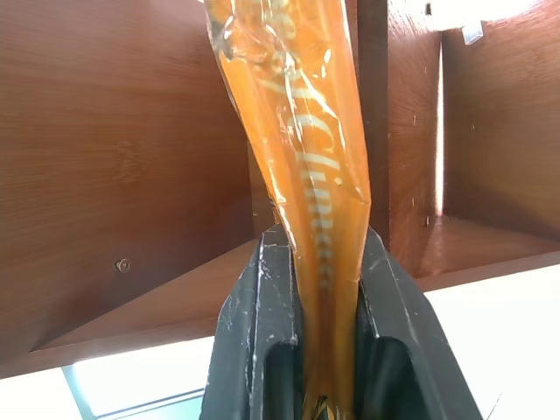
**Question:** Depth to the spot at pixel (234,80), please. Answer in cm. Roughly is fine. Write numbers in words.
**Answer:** Seven centimetres.

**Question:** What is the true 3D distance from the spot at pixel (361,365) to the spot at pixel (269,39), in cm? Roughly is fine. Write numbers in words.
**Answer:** Six centimetres.

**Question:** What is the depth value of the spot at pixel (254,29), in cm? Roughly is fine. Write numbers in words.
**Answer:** Six centimetres.

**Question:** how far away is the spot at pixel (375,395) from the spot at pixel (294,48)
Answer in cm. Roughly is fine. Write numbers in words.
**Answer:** Seven centimetres.

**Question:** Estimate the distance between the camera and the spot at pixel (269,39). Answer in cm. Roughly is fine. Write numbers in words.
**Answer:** Six centimetres.

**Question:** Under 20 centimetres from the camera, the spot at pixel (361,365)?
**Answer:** Yes.

